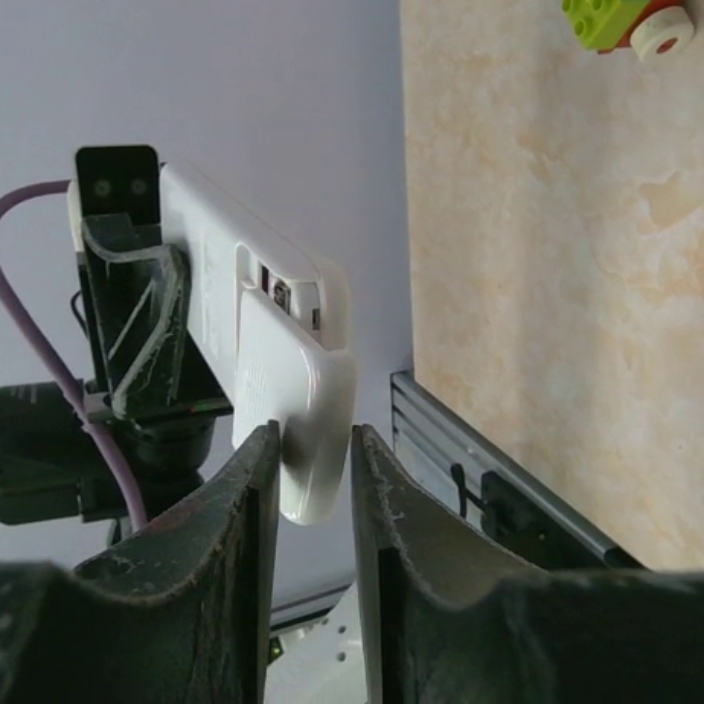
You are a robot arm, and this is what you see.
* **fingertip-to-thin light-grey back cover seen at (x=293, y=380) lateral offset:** left 0.005 m
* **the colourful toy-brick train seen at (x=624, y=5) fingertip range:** 0.284 m
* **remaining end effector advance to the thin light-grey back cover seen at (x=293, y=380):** 0.007 m
